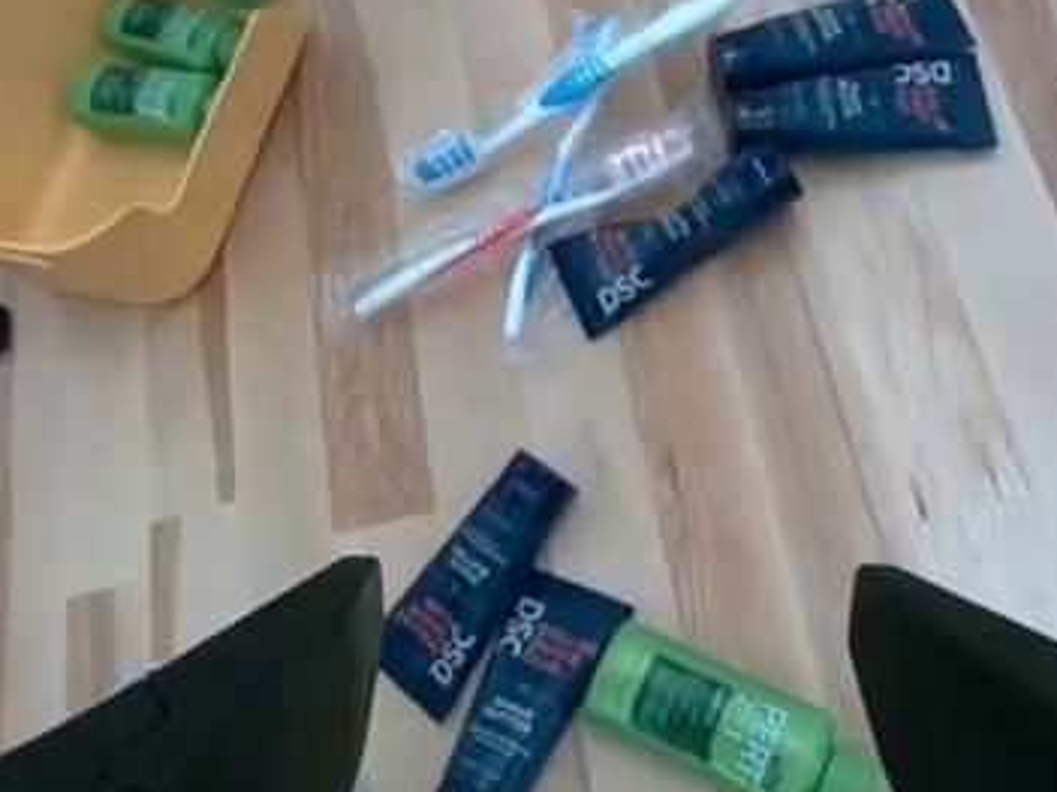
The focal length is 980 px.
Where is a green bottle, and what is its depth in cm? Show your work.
Position in the image: (682, 703)
Edge pixels: (711, 782), (760, 685)
Span in the image = √((760 − 711)² + (782 − 685)²) = 109 px
True span ≈ 3.5 cm
Distance = focal length × true span / span in the image = 980 × 3.5 / 109 = 31.5 cm
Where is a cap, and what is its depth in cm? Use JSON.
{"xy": [847, 787], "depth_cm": 30.9}
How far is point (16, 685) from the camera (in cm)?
42.6
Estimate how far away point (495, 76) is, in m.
0.466
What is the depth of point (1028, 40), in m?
0.398
